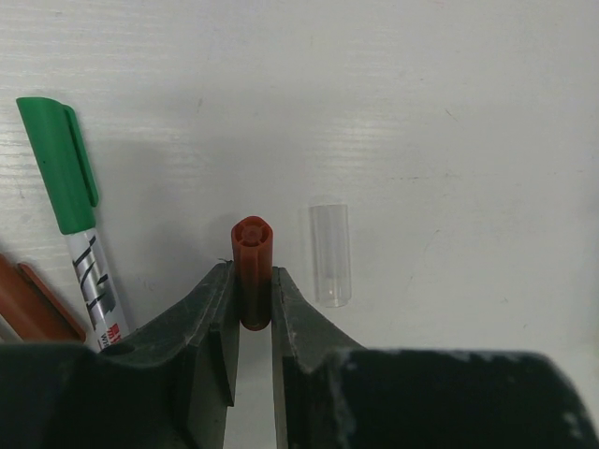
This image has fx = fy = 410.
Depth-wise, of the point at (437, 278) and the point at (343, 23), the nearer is the point at (343, 23).
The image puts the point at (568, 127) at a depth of 8.6 inches.
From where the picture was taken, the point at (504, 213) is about 8.1 inches away.
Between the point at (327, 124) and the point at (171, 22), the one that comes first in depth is the point at (171, 22).
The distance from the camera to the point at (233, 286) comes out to 5.0 inches.
